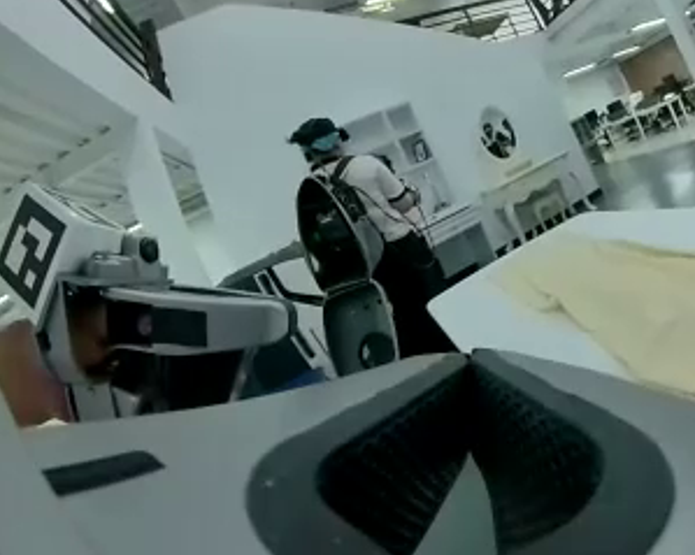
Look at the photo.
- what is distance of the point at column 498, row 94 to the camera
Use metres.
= 3.302
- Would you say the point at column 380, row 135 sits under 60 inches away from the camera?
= no
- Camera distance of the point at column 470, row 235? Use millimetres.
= 3315
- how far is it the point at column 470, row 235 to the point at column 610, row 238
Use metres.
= 2.715
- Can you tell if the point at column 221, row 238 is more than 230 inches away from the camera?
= no
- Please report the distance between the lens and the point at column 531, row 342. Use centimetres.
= 54.3
